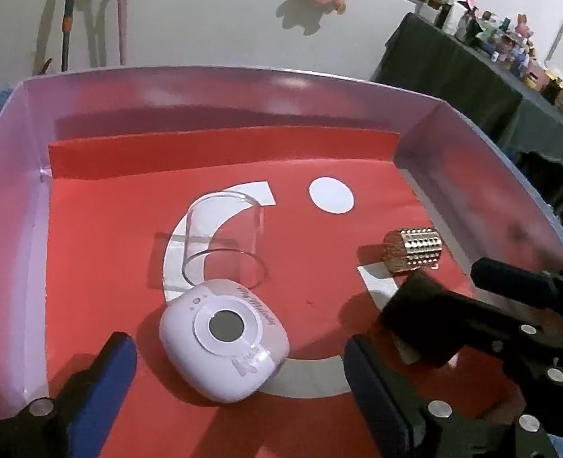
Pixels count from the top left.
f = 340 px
- Report the depth value at the spot at pixel (208,263). In mm, please.
= 171
- Is the spot at pixel (208,11) at a shallower depth than the spot at pixel (338,367)?
= no
- Say how far the spot at pixel (130,257) is from the spot at pixel (208,263). In mm, please.
= 41
- Need depth of the spot at pixel (132,240) from the camera. In mm, please.
= 166
- What's the distance from my viewpoint to the spot at pixel (381,156) in mm?
= 268
- Does the spot at pixel (130,257) or the spot at pixel (309,33) sit farther from the camera?
= spot at pixel (309,33)
